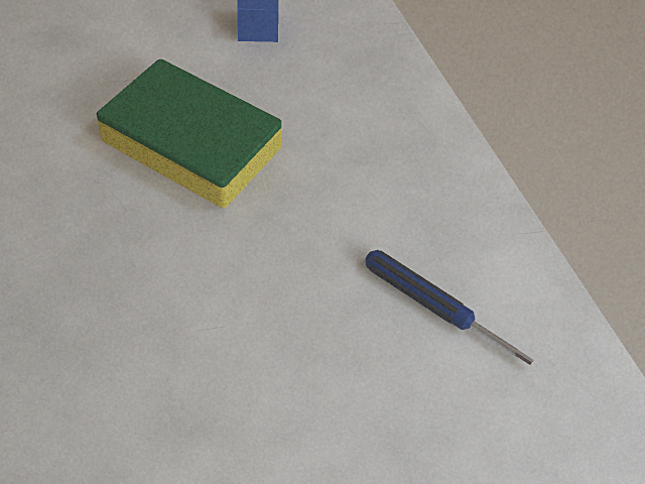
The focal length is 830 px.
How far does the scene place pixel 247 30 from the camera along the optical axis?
59.5 cm

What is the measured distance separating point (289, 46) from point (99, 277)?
0.758ft

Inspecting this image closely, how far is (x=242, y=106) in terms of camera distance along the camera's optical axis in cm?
52.7

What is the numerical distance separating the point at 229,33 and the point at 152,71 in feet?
0.29

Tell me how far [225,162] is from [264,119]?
44mm

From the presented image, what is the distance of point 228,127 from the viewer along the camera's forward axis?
1.692 ft

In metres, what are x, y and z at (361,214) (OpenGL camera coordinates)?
(0.024, 0.017, -0.516)

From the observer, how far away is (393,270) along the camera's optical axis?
47.6 cm

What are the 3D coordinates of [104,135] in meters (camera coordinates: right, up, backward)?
(-0.139, 0.068, -0.528)

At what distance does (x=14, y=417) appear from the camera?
0.42m

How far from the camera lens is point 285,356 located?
17.87 inches

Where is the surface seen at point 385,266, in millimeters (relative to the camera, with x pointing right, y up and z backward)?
(36, -14, -478)

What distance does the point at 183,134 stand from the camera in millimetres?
510

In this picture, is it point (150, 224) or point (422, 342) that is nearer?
point (422, 342)

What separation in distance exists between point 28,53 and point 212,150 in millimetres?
177

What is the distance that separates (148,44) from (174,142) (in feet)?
0.41

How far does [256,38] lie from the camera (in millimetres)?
601

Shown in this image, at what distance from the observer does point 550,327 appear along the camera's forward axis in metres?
0.48
